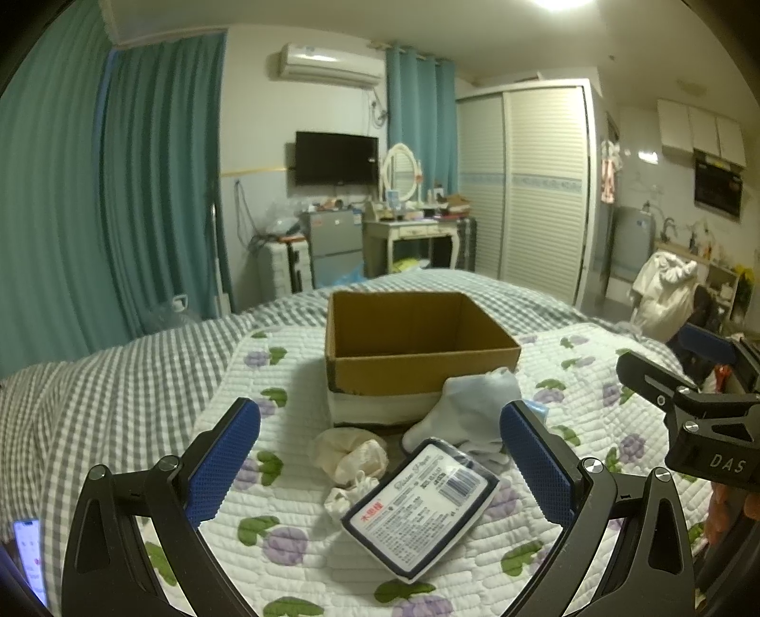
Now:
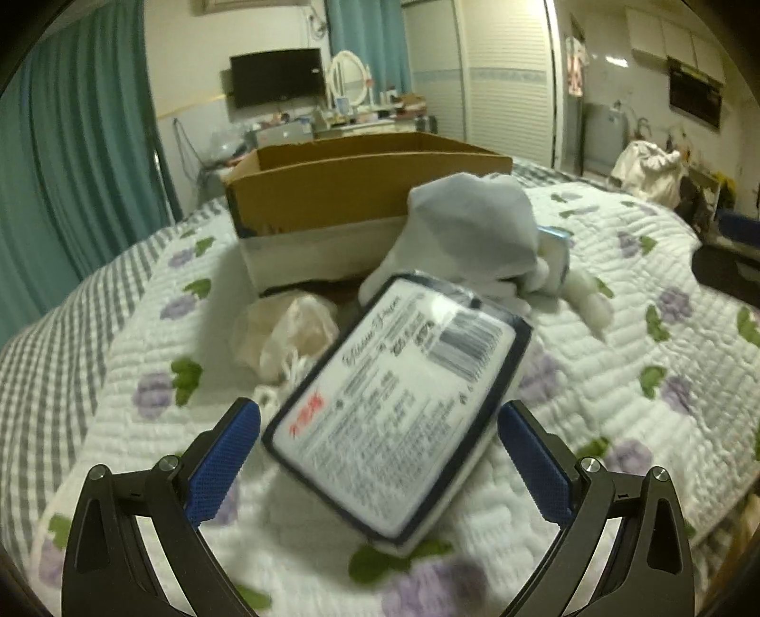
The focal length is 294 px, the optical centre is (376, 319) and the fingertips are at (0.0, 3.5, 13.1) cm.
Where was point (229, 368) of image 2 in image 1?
[305, 466]
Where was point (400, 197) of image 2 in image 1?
[439, 381]
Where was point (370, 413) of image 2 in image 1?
[406, 515]
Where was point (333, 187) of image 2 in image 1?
[400, 374]
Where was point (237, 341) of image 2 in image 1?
[315, 453]
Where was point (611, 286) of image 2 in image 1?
[581, 436]
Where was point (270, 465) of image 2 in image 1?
[333, 532]
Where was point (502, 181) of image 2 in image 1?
[507, 381]
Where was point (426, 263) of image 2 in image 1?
[449, 433]
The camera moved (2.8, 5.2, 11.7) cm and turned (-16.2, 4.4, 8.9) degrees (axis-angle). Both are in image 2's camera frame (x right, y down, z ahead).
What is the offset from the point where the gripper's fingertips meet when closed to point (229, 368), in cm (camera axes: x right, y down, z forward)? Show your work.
In image 1: (305, 466)
Lens distortion: too large to triangulate
Depth ~ 19.7 cm
Right of the camera ~ -11.0 cm
Down from the camera ~ 3.6 cm
Offset = (right, down, depth) - fingertips = (-11.0, 3.6, 19.7) - (0.0, 3.5, 13.1) = (-11.0, 0.1, 6.6) cm
Between the fingers? no
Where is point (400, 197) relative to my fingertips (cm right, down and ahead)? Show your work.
In image 1: (439, 381)
Lens distortion: too large to triangulate
Depth ~ 18.6 cm
Right of the camera ~ 1.6 cm
Down from the camera ~ -8.2 cm
Offset = (right, down, depth) - fingertips = (1.6, -8.2, 18.6) - (0.0, 3.5, 13.1) = (1.6, -11.7, 5.5) cm
Between the fingers? no
